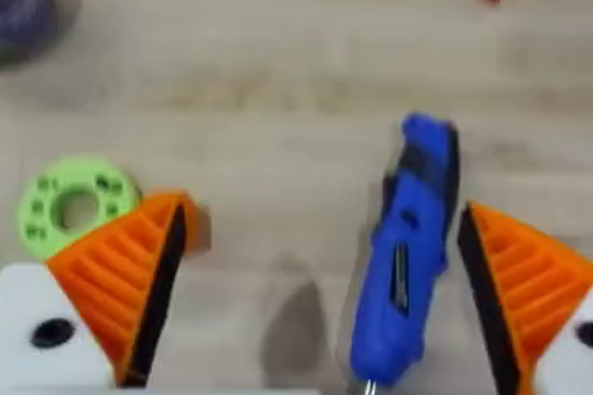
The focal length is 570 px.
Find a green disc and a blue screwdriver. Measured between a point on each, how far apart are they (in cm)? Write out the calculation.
Green disc: at (73, 178), depth: about 43.2 cm
Blue screwdriver: at (406, 265), depth: about 37.8 cm
Offset across the image: about 25.2 cm
Depth offset = 43.2 - 37.8 = 5.4 cm
Total distance = sqrt(offset across the image^2 + depth offset^2) = sqrt(25.2^2 + 5.4^2) = 25.8 cm
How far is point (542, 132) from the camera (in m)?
0.46
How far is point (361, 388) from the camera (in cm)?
39.2
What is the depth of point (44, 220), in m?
0.42
